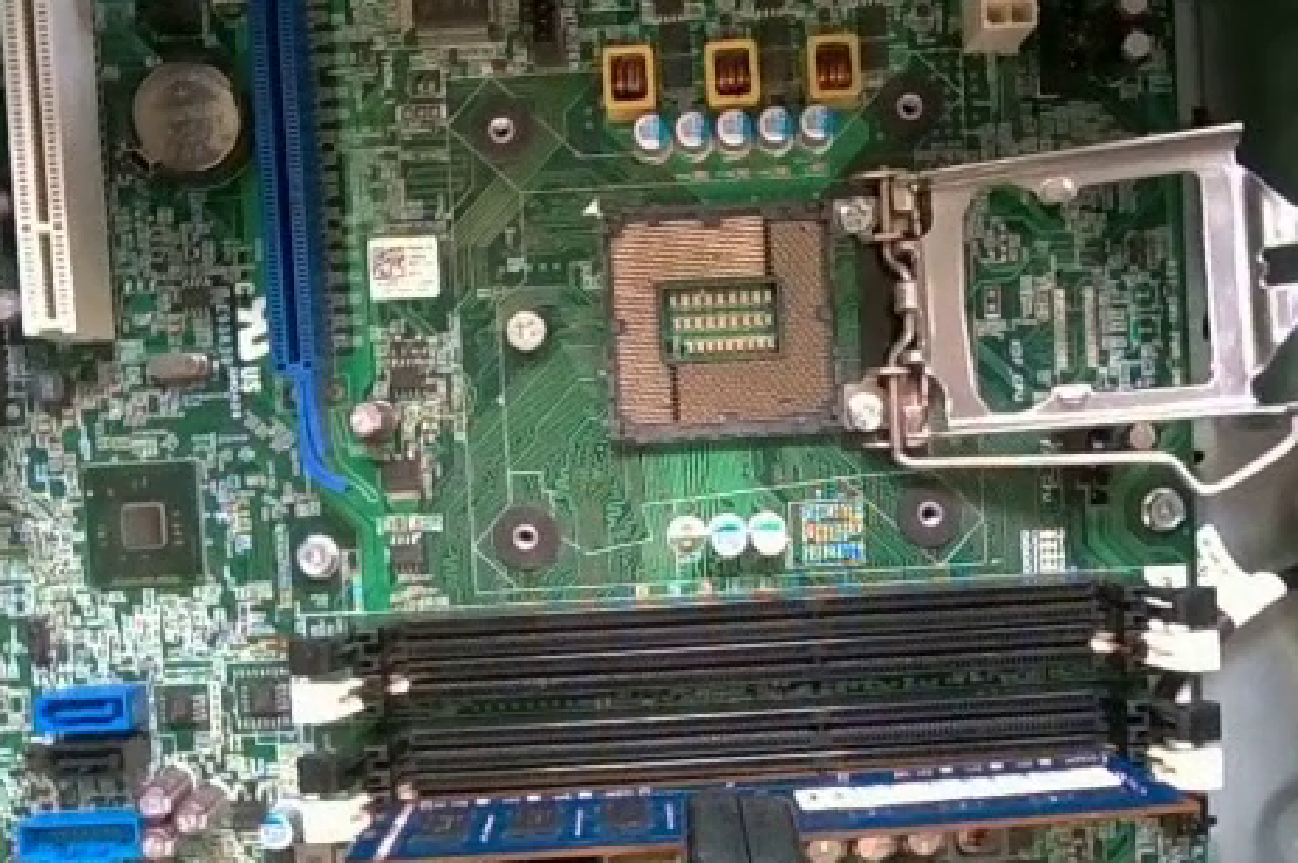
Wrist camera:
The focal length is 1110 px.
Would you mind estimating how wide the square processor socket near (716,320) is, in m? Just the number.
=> 0.039
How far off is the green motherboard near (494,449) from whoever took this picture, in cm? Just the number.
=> 20.6
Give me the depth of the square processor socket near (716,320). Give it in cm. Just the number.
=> 20.4
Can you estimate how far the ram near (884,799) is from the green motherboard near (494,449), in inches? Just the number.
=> 3.6
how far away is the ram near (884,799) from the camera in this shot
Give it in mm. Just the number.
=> 181
